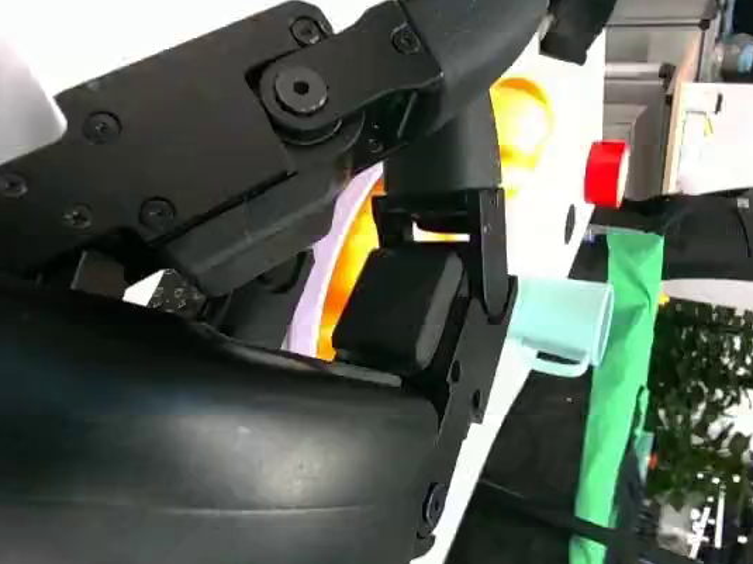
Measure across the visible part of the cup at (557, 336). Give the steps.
Actual span ≈ 9.0 cm
Endpoints: (553, 374), (565, 279)
Span in pixels = √((565 − 553)² + (374 − 279)²) = 96 px
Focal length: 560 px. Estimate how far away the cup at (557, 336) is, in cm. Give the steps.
Distance from the camera = focal length × actual span / span in pixels = 560 × 9.0 / 96 = 52.5 cm
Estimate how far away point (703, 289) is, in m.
2.499
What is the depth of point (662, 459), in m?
3.971
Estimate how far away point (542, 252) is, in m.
0.647
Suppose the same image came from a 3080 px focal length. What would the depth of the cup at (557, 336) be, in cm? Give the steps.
Distance from the camera = focal length × actual span / span in pixels = 3080 × 9.0 / 96 = 288.8 cm
